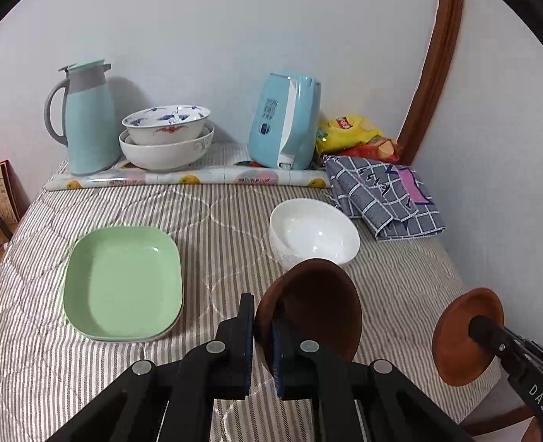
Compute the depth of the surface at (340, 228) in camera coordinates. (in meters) 0.336 meters
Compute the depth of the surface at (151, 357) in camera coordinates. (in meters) 0.196 meters
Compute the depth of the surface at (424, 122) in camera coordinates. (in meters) 0.576 meters
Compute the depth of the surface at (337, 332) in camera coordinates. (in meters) 0.125 meters
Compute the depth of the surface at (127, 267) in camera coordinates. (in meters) 0.253 meters
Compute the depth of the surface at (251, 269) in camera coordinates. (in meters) 0.311 meters
